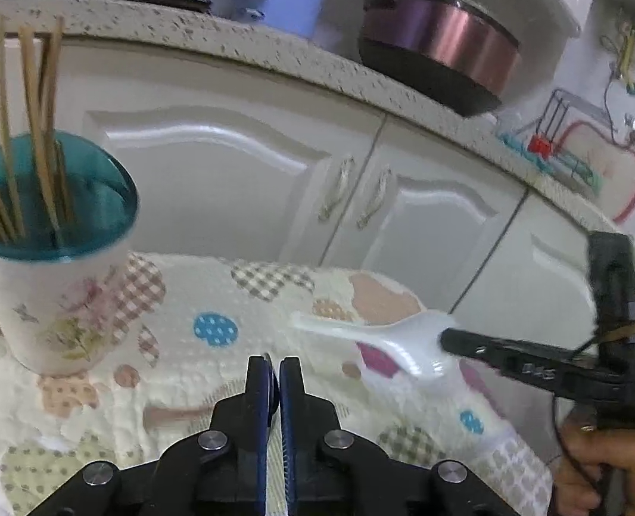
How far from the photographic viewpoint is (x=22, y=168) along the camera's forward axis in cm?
19.2

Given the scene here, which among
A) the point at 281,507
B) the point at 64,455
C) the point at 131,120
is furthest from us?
the point at 131,120

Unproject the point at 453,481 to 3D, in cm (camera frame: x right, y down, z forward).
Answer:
(3.0, 4.6, 6.4)

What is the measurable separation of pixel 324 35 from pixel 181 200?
2.030 feet

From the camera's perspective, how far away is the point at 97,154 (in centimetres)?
22.5

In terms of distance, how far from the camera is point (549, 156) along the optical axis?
87.9cm

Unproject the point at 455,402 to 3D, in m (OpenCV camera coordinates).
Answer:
(0.154, 0.152, 0.357)

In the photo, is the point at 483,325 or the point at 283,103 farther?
the point at 483,325

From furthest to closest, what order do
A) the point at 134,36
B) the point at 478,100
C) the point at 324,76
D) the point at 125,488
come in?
the point at 478,100 → the point at 324,76 → the point at 134,36 → the point at 125,488

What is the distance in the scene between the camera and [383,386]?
33.7 cm

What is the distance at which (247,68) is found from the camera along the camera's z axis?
0.376m

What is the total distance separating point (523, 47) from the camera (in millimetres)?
976

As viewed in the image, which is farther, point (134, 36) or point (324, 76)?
point (324, 76)

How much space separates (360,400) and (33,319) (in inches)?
10.54

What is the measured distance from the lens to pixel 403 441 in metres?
0.289

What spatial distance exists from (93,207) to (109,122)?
6.98 inches

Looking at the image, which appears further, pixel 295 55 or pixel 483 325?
pixel 483 325

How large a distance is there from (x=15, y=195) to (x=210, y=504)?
24.0 centimetres

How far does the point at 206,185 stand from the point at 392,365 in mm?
311

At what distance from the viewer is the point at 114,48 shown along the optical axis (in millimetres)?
299

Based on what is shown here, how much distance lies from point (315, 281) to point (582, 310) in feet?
1.862

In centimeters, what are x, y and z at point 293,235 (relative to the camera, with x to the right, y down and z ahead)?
(-3.5, -3.5, 55.5)

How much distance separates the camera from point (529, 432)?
0.662 m
